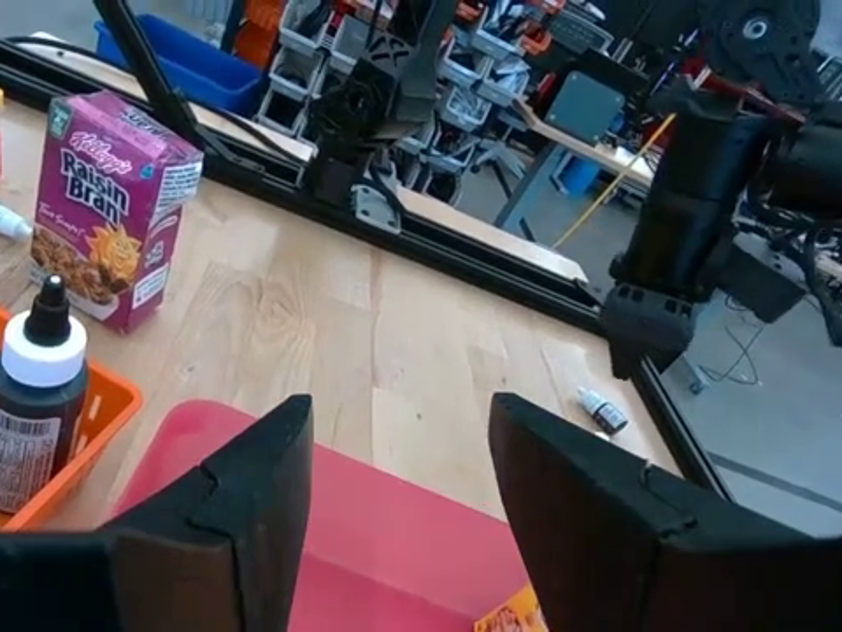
The fingertips would come level with the pink-purple Raisin Bran carton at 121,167 after a forward move of 20 cm.
Pointing the fingers straight at the pink-purple Raisin Bran carton calls for a shift of 13 cm to the left and 3 cm up.
From the end effector fingertips to the dark bottle at 39,367 it is 15 cm.
